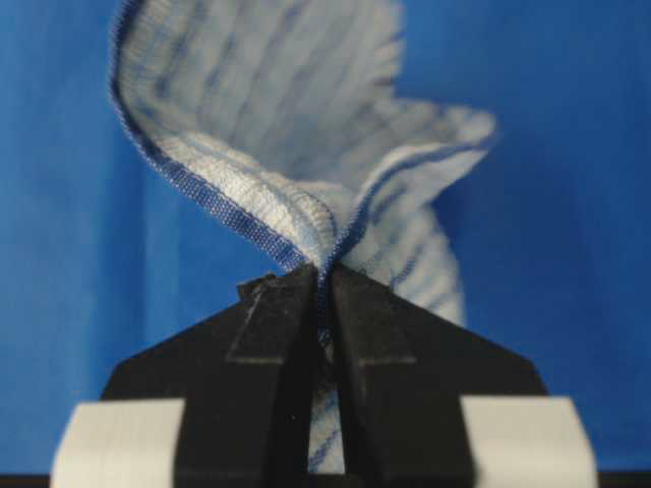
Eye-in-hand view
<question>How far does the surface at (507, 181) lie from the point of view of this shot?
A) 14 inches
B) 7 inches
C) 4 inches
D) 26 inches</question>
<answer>A</answer>
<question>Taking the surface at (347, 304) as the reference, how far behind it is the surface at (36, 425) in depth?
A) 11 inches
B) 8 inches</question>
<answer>B</answer>
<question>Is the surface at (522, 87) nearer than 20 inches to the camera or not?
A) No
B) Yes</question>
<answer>B</answer>
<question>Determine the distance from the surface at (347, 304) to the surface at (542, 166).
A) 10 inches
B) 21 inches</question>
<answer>A</answer>
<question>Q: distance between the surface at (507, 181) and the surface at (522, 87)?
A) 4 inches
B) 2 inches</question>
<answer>B</answer>
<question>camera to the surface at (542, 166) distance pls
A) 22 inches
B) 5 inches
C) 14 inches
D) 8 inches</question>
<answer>C</answer>
